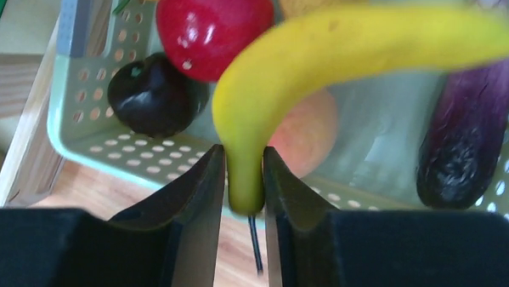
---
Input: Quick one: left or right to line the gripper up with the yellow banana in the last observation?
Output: right
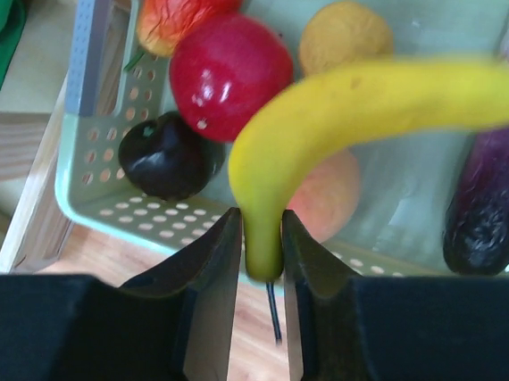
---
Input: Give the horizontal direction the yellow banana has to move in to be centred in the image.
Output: left
